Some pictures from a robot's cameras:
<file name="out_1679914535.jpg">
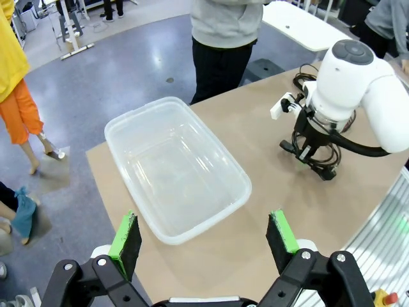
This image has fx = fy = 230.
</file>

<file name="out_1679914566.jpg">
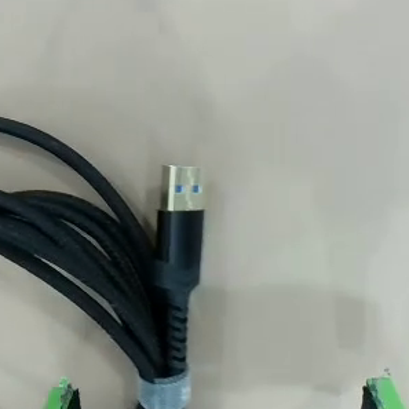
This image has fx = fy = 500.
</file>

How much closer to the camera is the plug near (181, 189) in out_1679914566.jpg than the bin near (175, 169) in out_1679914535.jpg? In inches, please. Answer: 17.7 inches
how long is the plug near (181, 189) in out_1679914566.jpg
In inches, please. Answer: around 1.4 inches
